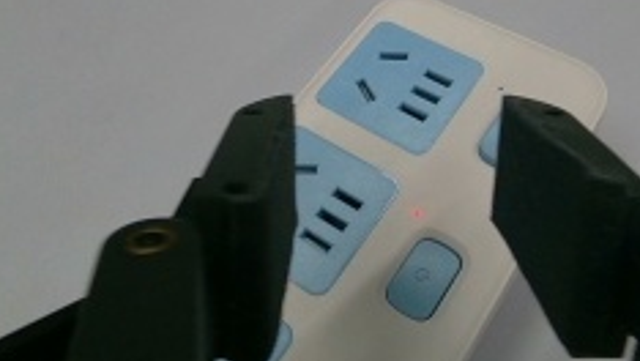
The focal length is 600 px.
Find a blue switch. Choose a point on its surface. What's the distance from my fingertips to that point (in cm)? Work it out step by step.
Where the fingertips would meet: at (406, 179), depth ~ 11.4 cm
Blue switch: at (422, 283), depth ~ 13.0 cm
Ahead = object depth - fingertip depth = 13.0 - 11.4 = 1.6 cm
Right of the fingertips ~ 0.5 cm
Down from the fingertips ~ 2.4 cm
Straight-line distance = sqrt(ahead**2 + right**2 + down**2) = sqrt(1.6**2 + 0.5**2 + 2.4**2) = 2.9 cm
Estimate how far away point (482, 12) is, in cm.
20.8
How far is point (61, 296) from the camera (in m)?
0.168
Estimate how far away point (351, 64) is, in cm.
16.4
